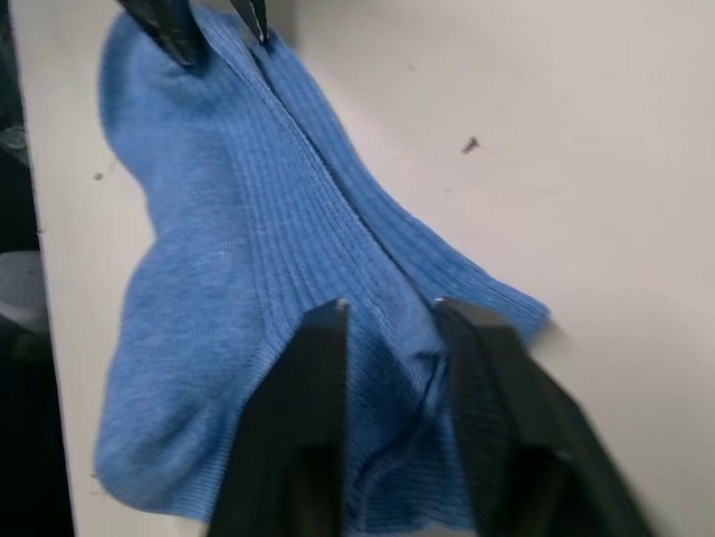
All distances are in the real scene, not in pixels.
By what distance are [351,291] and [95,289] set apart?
4.32 inches

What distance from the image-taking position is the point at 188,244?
0.455 feet

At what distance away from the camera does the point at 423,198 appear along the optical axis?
141 mm

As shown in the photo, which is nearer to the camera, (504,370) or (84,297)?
(504,370)

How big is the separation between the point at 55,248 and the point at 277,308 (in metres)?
0.120

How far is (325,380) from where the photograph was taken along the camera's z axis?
69mm

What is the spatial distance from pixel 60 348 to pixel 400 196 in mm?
134

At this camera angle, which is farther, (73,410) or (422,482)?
(73,410)

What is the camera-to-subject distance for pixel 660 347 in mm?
105

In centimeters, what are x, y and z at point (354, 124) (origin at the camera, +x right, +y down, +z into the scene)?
(0.0, -5.3, 16.2)

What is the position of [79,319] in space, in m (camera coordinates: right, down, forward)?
(-0.103, 0.020, 0.162)

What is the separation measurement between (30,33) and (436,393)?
1.050ft

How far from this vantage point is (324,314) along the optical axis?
0.085 m

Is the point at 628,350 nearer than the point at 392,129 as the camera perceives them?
Yes

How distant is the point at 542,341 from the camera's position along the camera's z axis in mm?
112

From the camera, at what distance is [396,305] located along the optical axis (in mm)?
112

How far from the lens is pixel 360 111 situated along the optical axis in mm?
164

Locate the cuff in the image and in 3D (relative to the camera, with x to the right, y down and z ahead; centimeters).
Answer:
[268, 224], at (-2.8, -1.3, 13.9)
